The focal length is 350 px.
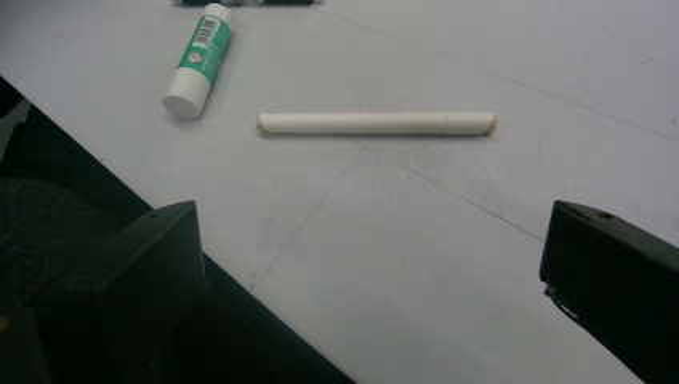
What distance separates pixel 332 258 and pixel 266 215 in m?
0.048

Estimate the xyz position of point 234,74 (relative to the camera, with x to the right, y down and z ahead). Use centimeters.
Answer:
(-7.9, -9.1, 26.6)

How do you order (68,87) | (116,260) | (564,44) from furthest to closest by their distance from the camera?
(68,87) > (564,44) > (116,260)

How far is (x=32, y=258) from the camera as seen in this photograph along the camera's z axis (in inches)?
8.35

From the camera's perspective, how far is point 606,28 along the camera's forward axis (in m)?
0.233

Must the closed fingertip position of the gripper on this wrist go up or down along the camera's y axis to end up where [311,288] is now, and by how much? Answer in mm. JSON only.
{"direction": "down", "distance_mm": 42}

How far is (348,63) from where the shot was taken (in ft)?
0.828

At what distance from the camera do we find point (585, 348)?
0.151 meters

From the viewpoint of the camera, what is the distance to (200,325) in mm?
184

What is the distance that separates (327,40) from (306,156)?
105 millimetres

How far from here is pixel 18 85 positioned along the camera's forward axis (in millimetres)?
301

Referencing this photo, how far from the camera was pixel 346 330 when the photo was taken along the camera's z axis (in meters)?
0.170

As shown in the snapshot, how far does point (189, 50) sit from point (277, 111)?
0.258 feet

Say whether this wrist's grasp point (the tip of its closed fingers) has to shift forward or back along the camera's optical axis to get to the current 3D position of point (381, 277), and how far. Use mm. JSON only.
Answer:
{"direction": "forward", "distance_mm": 67}

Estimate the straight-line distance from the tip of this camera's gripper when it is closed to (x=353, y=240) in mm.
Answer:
80

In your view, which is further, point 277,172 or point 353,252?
point 277,172

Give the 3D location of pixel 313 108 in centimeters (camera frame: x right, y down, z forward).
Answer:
(-1.7, -5.8, 23.8)

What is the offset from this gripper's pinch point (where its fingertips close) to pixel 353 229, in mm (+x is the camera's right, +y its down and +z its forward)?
(-1, 12, 81)

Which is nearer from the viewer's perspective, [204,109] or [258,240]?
[258,240]

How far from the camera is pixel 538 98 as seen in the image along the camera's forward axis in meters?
0.214

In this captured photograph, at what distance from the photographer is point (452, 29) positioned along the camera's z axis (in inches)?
9.95

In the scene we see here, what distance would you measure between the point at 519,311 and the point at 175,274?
153 mm

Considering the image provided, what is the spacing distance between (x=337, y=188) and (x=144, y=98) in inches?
6.98

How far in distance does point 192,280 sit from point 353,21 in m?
0.249

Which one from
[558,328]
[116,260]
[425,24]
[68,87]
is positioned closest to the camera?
[116,260]

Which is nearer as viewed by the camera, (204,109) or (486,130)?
(486,130)

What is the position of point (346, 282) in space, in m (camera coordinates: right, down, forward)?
(0.005, 0.047, 0.180)
